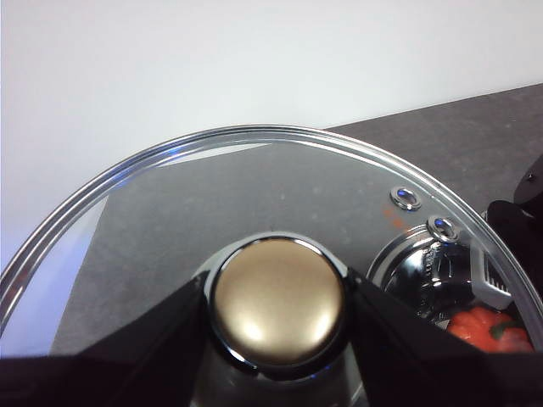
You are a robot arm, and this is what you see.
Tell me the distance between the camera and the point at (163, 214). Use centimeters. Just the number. 72.7
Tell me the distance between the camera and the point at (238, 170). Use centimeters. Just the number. 73.4
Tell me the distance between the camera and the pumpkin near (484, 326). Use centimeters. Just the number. 35.9
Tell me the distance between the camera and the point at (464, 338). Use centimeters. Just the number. 36.2
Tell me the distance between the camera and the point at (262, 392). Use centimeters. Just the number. 10.5
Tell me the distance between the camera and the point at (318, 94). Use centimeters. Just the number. 83.8
